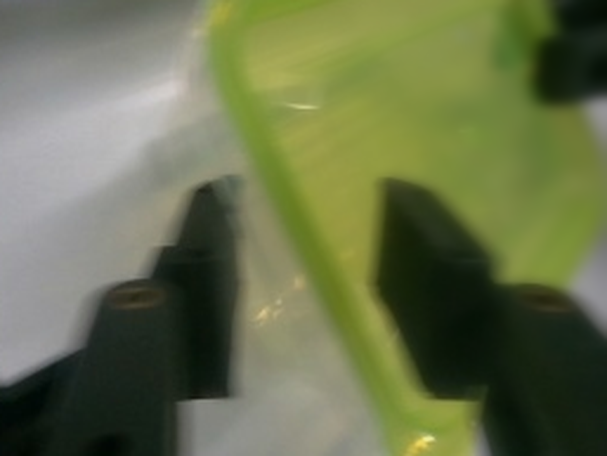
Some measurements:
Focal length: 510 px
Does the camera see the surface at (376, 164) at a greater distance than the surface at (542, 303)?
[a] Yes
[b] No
[a] Yes
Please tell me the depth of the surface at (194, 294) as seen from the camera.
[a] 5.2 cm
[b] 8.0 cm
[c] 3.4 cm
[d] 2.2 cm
[b] 8.0 cm
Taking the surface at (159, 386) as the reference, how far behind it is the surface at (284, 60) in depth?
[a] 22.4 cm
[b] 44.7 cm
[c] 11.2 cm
[c] 11.2 cm
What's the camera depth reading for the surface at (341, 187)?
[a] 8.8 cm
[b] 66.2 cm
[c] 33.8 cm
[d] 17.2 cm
[d] 17.2 cm
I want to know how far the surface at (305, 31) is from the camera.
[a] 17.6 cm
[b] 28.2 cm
[a] 17.6 cm
